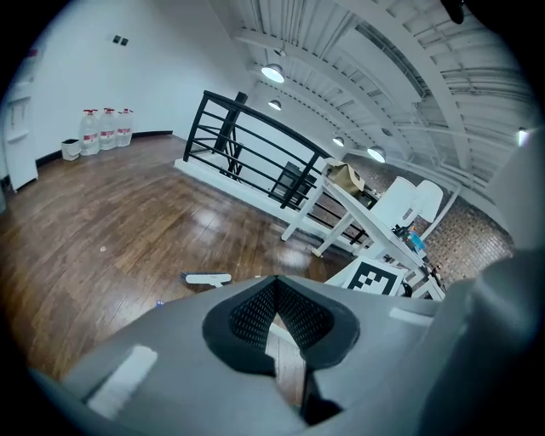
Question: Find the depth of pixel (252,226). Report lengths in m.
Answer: 1.274 metres

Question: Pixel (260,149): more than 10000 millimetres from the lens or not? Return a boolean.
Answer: false

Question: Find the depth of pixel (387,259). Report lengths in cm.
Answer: 231.3 centimetres

